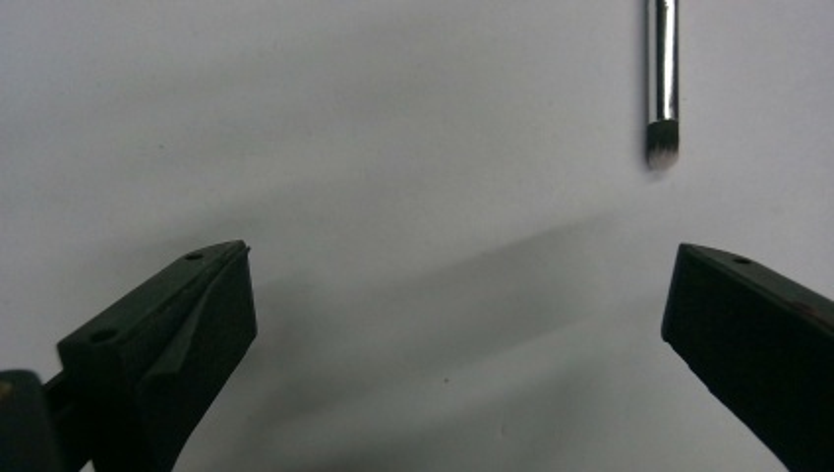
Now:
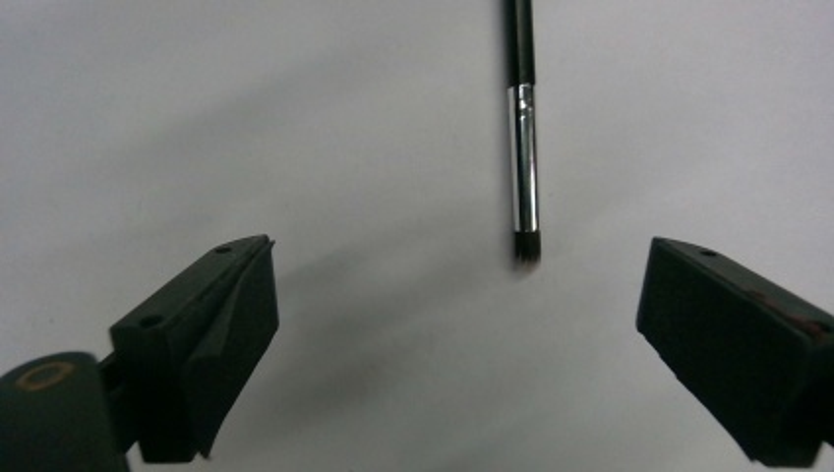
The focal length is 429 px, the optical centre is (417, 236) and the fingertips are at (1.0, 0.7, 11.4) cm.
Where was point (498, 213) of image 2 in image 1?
[632, 109]
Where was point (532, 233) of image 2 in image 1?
[669, 120]
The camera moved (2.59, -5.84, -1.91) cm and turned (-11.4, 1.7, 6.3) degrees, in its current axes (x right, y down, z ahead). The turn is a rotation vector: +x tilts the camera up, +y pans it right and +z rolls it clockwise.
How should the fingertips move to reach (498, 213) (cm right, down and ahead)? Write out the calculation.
In image 1: (632, 109)
Lens distortion: small
Without the rotation = (632, 109) rotated by (11.4, -1.7, -6.3) degrees = (614, -13)
Disparity in y = -13 - 213 = -226 px
Pixels from centre = -13 - 236 = -249 px
Depth = (focal length * move down - pixels from centre * move ahead) / disparity = (429 * (-5.84) - (-249) * (-1.91)) / (-226) = (-2505.36 - 475.59) / (-226) = -2980.95 / (-226) = 13.2 cm
Right of the camera = (x - centre x) * depth / focal length = (498 - 417) * 13.2 / 429 = 2.5 cm
Down from the camera = (y - centre y) * depth / focal length = (213 - 236) * 13.2 / 429 = -0.7 cm
Offset = (right, down, depth) - fingertips = (2.5, -0.7, 13.2) - (1.0, 0.7, 11.4) = (1.5, -1.4, 1.8) cm
Would closing now pinch that exact spot? no
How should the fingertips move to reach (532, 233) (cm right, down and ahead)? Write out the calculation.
In image 1: (669, 120)
Lens distortion: small
Without the rotation = (669, 120) rotated by (11.4, -1.7, -6.3) degrees = (653, -4)
Disparity in y = -4 - 233 = -237 px
Pixels from centre = -4 - 236 = -240 px
Depth = (focal length * move down - pixels from centre * move ahead) / disparity = (429 * (-5.84) - (-240) * (-1.91)) / (-237) = (-2505.36 - 458.4) / (-237) = -2963.76 / (-237) = 12.5 cm
Right of the camera = (x - centre x) * depth / focal length = (532 - 417) * 12.5 / 429 = 3.4 cm
Down from the camera = (y - centre y) * depth / focal length = (233 - 236) * 12.5 / 429 = -0.1 cm
Offset = (right, down, depth) - fingertips = (3.4, -0.1, 12.5) - (1.0, 0.7, 11.4) = (2.4, -0.8, 1.1) cm
Would closing now pinch that exact spot? maybe
